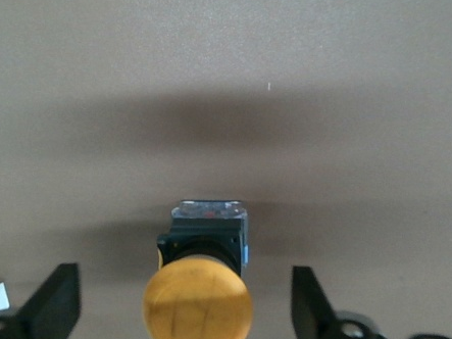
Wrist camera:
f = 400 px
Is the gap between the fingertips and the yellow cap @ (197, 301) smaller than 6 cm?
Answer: yes
